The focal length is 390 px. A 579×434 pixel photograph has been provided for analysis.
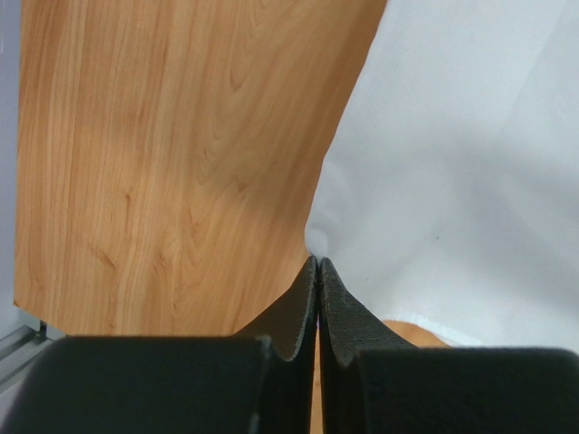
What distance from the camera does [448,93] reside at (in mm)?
184

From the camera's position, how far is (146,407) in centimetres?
3.1

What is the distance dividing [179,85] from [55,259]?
7.37 inches

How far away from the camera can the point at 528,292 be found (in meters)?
0.205

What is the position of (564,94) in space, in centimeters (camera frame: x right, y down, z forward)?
(12.5, -5.6, 16.7)

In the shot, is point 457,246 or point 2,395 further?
point 2,395

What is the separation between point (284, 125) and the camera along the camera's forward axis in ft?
0.725

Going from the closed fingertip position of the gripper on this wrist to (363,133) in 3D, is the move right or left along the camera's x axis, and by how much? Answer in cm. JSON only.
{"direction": "right", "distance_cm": 2.6}

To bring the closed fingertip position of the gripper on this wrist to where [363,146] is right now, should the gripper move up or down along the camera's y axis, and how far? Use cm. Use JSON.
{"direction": "up", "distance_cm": 5.6}

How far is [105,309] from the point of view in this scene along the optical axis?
326mm

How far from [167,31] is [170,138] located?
0.201 ft

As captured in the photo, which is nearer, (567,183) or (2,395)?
(567,183)

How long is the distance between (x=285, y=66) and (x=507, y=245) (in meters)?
0.152

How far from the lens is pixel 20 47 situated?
0.265m

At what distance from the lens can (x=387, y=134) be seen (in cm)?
19.4

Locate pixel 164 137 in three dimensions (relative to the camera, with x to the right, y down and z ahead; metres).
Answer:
(-0.077, -0.050, 0.251)

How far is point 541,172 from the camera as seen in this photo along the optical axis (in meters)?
0.181

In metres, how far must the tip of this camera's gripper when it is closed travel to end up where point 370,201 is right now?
0.066

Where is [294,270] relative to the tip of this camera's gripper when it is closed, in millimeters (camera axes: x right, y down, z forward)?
(-8, 14, 103)

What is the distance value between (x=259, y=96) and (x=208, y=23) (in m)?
0.047

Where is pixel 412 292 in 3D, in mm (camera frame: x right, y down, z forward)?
(71, 43, 221)

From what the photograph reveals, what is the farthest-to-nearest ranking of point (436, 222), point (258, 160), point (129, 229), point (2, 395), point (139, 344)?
point (2, 395), point (129, 229), point (258, 160), point (436, 222), point (139, 344)

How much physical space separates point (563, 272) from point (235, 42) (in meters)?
0.214

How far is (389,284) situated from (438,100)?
0.101 metres

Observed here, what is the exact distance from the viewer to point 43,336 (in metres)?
0.400

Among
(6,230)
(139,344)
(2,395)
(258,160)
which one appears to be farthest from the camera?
(2,395)

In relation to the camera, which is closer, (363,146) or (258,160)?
(363,146)
